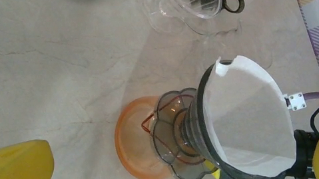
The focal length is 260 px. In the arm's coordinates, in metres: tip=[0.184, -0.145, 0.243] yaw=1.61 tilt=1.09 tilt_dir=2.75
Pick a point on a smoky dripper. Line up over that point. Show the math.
Smoky dripper: at (179, 141)
Going straight down, the gripper lands at: (33, 177)
Gap right in the image ≈ 0.102 m
Gap up in the image ≈ 0.032 m
Image right, in the arm's axes = (cos(yaw), sin(yaw)) = (cos(1.61), sin(1.61)) = (-0.039, 0.999)
Image up, in the arm's axes = (-sin(yaw), cos(yaw)) = (-0.999, -0.039)
Move = gap right · image right + gap up · image up = 0.102 · (-0.039, 0.999) + 0.032 · (-0.999, -0.039) = (-0.036, 0.101) m
Goal = tip + move = (0.184, -0.145) + (-0.036, 0.101) = (0.148, -0.044) m
Distance to move = √((-0.036)² + 0.101²) = 0.107 m
Lined up already (within 0.02 m)? 0.107 ≥ 0.02, so no
